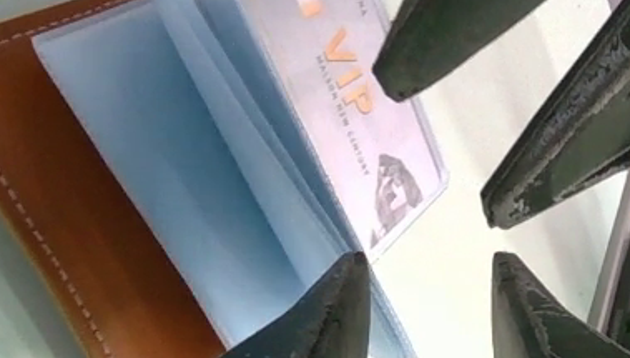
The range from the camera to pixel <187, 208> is 15 cm.
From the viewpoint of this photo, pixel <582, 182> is 13 cm away.
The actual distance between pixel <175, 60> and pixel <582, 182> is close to 8 cm.
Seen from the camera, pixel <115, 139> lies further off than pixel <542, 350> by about 6 cm.
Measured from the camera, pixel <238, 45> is 15 cm away.
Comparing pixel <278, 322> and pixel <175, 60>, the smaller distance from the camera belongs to pixel <278, 322>.
